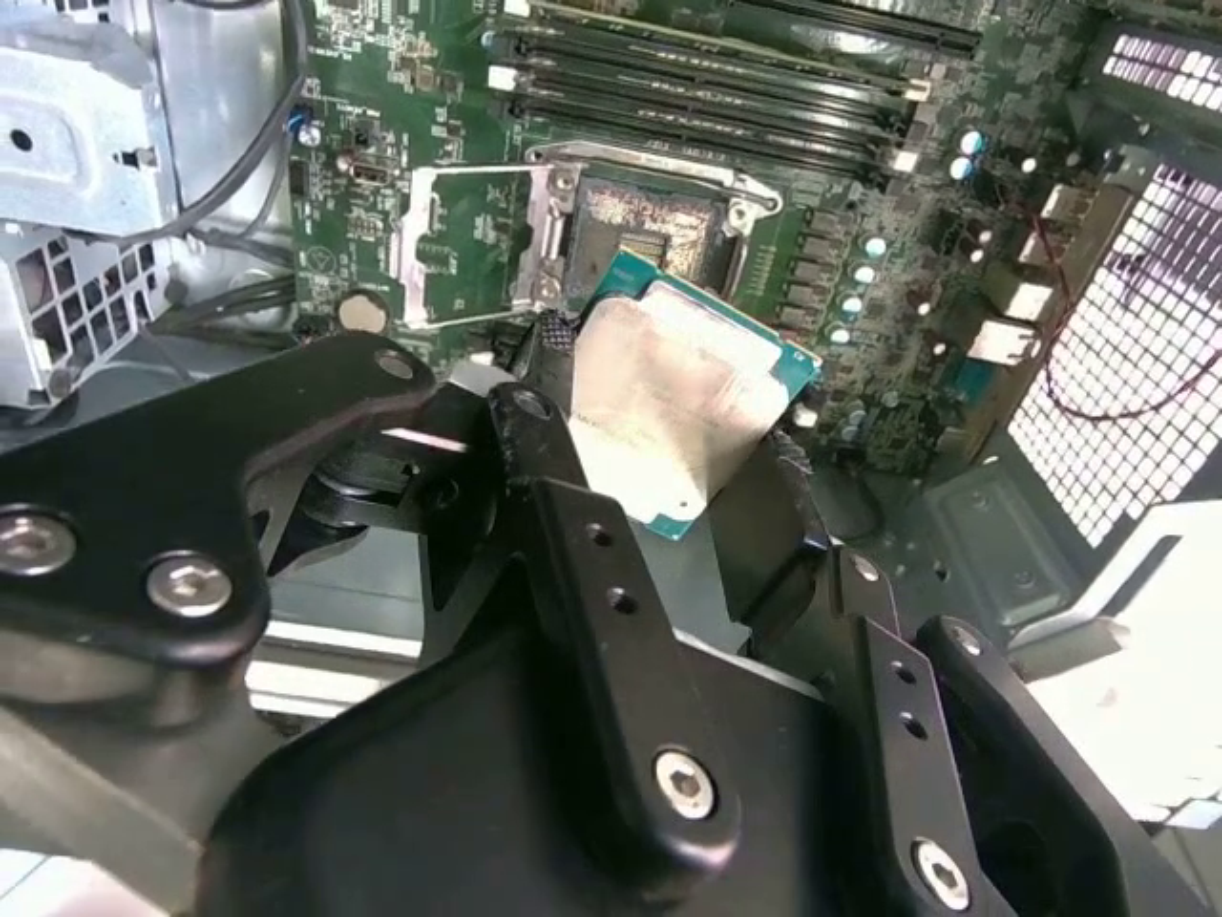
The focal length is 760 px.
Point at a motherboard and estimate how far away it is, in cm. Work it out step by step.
Pixel: (829, 163)
Opposite edges: (296, 236), (1022, 236)
Span in the image = 1022 - 296 = 726 px
Real span ≈ 29.4 cm
Depth = focal length × real span / span in the image = 760 × 29.4 / 726 = 30.8 cm
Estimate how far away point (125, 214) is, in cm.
22.6
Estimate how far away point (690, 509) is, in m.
0.159
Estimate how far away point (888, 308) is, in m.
0.325
